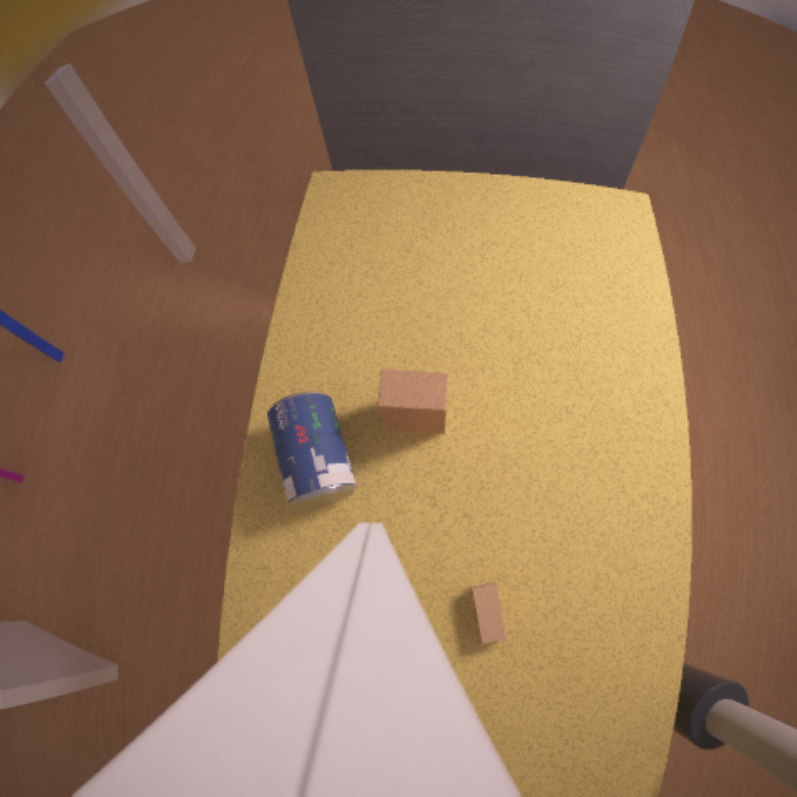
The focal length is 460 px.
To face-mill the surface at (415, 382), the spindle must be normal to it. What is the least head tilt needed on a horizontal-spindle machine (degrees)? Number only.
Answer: 90
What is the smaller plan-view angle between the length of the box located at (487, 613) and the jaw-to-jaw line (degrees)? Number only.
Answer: 81
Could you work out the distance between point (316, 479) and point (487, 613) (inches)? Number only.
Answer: 8.6
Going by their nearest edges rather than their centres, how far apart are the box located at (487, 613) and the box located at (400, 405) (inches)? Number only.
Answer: 6.8
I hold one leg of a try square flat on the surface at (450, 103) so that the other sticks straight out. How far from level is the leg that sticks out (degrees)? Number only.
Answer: 0
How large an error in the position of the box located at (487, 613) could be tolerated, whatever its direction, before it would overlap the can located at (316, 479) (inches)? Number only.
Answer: 6.2
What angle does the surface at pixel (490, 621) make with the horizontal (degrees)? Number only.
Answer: 0
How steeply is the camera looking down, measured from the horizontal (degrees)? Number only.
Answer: 70
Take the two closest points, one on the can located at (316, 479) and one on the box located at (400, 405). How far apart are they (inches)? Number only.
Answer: 1.8
